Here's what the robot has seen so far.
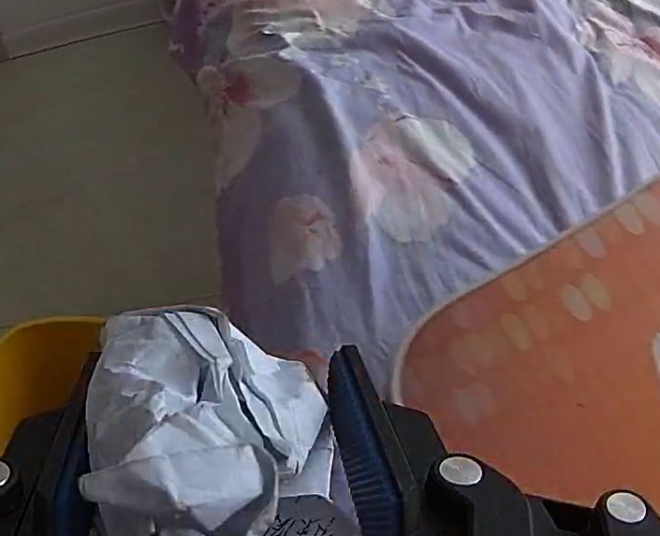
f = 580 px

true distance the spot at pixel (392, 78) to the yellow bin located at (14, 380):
53.3 cm
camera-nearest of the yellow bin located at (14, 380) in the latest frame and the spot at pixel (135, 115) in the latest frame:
the yellow bin located at (14, 380) in the latest frame
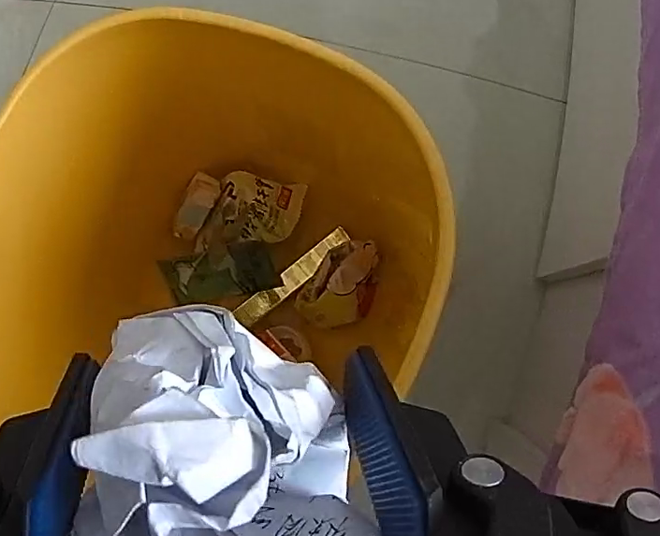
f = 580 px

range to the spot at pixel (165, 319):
10.5 cm
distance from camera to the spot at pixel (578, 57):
56.4 cm
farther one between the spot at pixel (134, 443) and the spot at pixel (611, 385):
the spot at pixel (611, 385)
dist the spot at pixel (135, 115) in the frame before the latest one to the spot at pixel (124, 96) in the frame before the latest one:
7.3 cm
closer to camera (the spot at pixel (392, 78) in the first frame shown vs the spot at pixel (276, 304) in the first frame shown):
the spot at pixel (276, 304) in the first frame shown
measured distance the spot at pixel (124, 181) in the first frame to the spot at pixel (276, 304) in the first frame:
76.7 cm
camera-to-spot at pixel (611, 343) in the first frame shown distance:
17.5 cm
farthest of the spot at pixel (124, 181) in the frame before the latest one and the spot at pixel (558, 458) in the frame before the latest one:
the spot at pixel (124, 181) in the frame before the latest one
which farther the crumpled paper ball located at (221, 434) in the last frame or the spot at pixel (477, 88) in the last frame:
the spot at pixel (477, 88) in the last frame
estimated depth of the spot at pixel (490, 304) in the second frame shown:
58.5 cm
